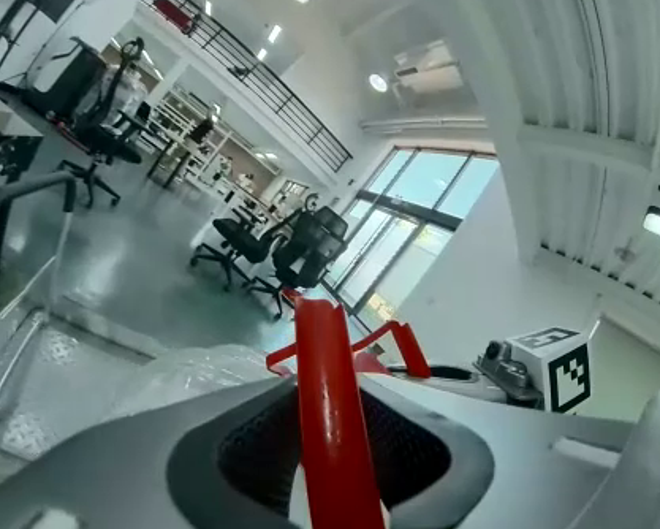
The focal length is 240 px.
The distance from the camera to the flat red plastic handle strap @ (339, 461) is 7 cm.
The distance between the lens and the point at (458, 312) is 310 cm.
From the lens, the point at (523, 100) is about 125 cm away.
Depth comparison of the point at (141, 244) and the point at (333, 103): the farther is the point at (333, 103).
The point at (274, 309) is at a depth of 243 cm.
